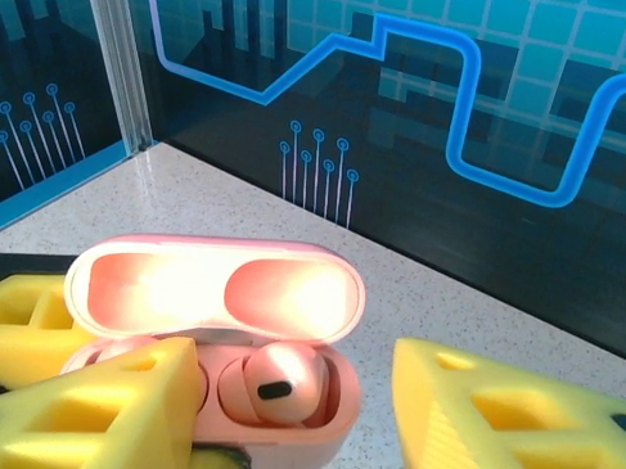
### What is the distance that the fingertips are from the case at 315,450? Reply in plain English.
Straight-line range from the fingertips to the case at 315,450: 1.9 centimeters.

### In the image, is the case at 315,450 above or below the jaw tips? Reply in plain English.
The case at 315,450 appears below the jaw tips in the image.

